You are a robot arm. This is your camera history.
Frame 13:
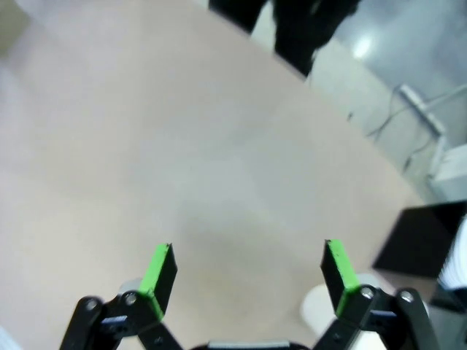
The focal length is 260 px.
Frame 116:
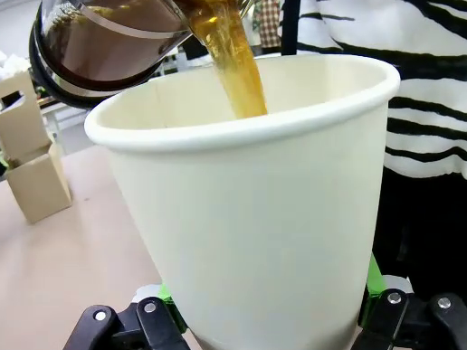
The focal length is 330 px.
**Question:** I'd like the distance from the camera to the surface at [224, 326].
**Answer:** approx. 3.4 in

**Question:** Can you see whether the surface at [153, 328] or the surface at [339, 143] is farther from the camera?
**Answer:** the surface at [153, 328]

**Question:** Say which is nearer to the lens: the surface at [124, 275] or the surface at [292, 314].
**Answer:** the surface at [292, 314]

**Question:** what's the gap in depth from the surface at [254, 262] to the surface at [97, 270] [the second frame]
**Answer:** approx. 10.0 in

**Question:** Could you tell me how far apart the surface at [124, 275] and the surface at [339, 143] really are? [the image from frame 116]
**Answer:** approx. 12.0 in

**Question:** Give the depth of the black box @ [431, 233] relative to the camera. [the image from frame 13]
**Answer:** approx. 11.1 in

